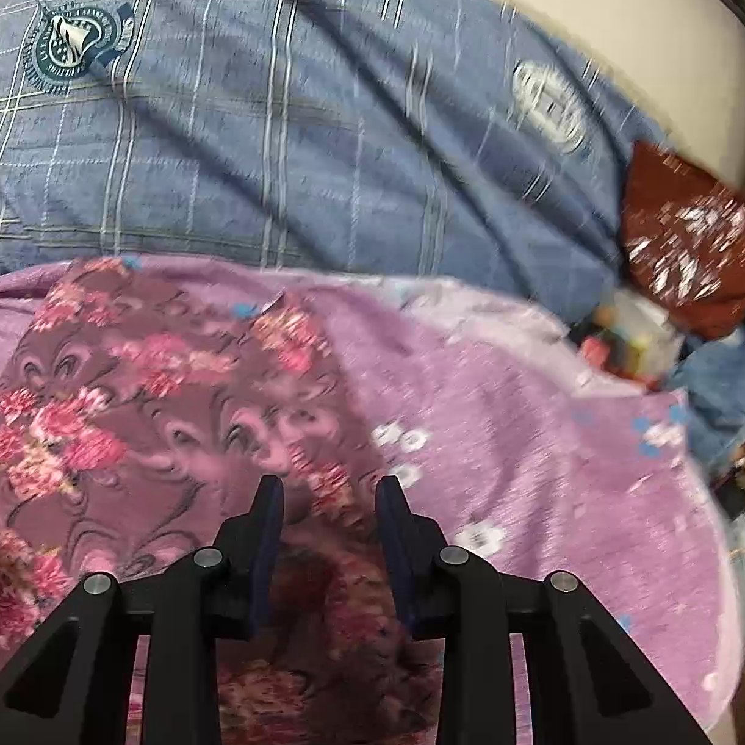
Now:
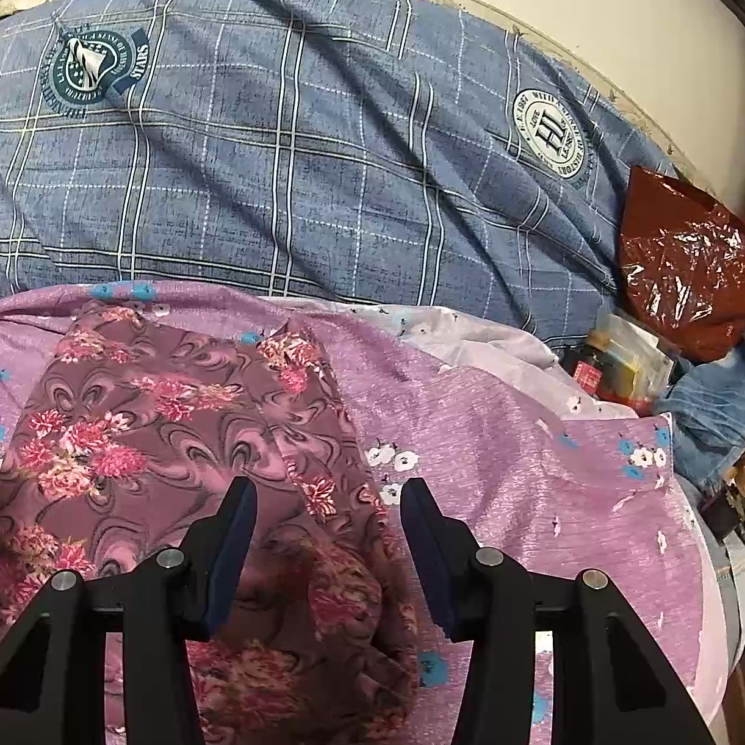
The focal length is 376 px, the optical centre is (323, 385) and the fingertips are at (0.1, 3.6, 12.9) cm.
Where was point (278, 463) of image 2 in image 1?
[282, 452]
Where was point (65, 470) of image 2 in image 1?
[36, 462]
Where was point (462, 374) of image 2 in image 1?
[469, 348]
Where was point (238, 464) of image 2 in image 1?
[234, 452]
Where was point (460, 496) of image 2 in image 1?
[474, 479]
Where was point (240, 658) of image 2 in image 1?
[241, 680]
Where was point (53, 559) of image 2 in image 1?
[29, 569]
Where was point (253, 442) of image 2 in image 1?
[251, 427]
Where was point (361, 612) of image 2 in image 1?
[381, 628]
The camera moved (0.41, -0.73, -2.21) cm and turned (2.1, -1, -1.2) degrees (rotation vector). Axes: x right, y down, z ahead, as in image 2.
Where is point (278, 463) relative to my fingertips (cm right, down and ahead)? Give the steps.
Same point in image 1: (282, 452)
Lens distortion: small
Without the rotation = (282, 452) rotated by (-2.1, 1, 1.2) degrees = (287, 465)
Parallax in x = 287 - 278 = 9 px, too small to triangulate
Depth ≈ 19.7 cm
Right of the camera = (x - centre x) * depth / focal length = (278 - 323) * 19.7 / 376 = -2.4 cm
Down from the camera = (y - centre y) * depth / focal length = (463 - 385) * 19.7 / 376 = 4.1 cm
From the fingertips = (right, down, depth) - fingertips = (-2.4, 4.1, 19.7) - (0.1, 3.6, 12.9) = (-2.5, 0.5, 6.8) cm
Between the fingers? no
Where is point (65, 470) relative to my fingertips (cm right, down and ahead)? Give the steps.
Same point in image 1: (36, 462)
Lens distortion: too large to triangulate
Depth ≈ 16.0 cm
Right of the camera ≈ -13.6 cm
Down from the camera ≈ 4.4 cm
From the fingertips = (right, down, depth) - fingertips = (-13.6, 4.4, 16.0) - (0.1, 3.6, 12.9) = (-13.7, 0.8, 3.1) cm
Between the fingers? no
